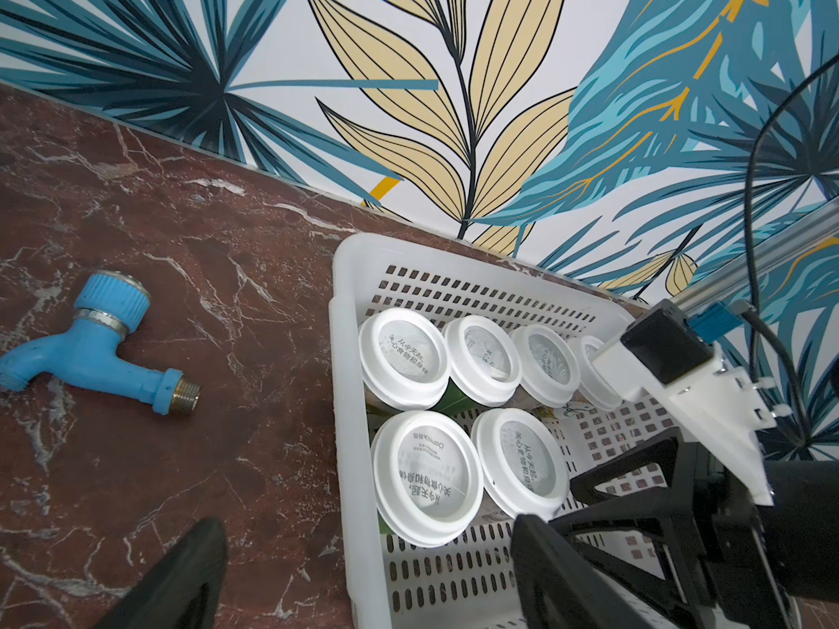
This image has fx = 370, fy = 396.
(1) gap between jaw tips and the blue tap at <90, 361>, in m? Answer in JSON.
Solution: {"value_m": 0.211}
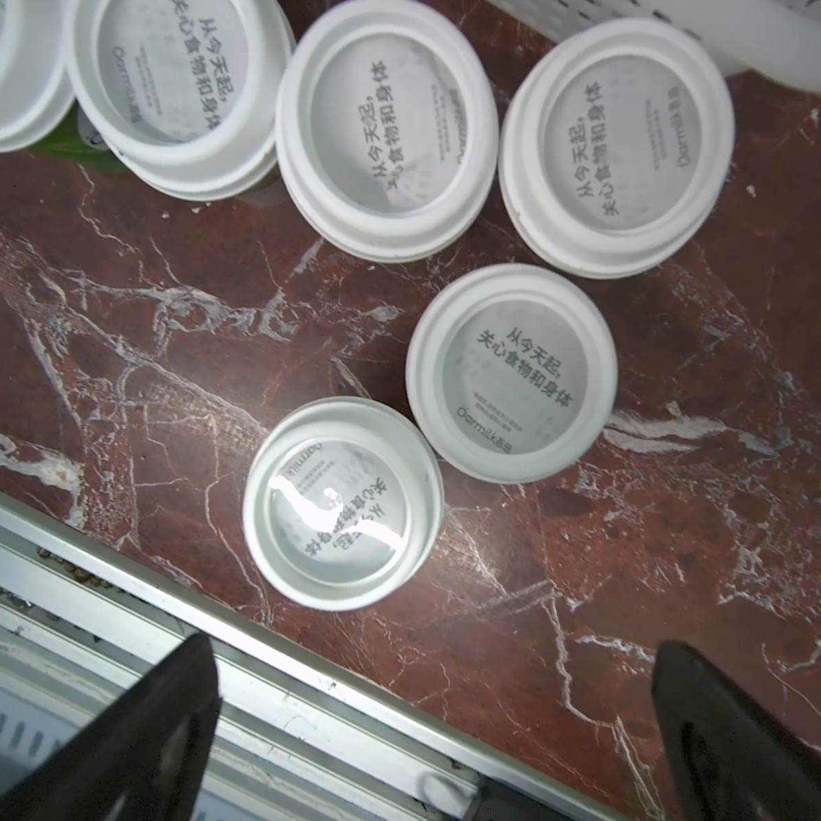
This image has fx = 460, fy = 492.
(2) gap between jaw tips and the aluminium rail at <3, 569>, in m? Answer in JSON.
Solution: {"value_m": 0.280}
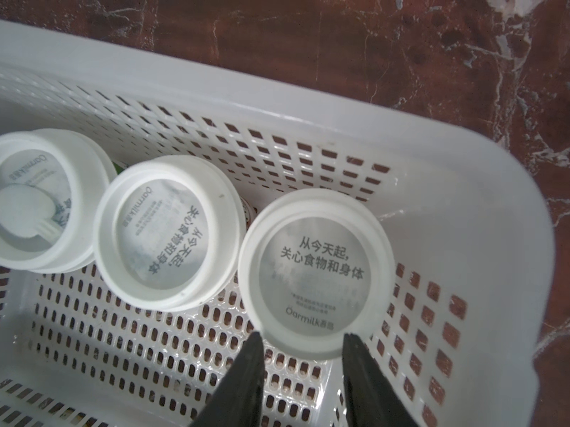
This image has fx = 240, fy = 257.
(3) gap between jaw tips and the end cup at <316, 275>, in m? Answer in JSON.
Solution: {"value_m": 0.027}
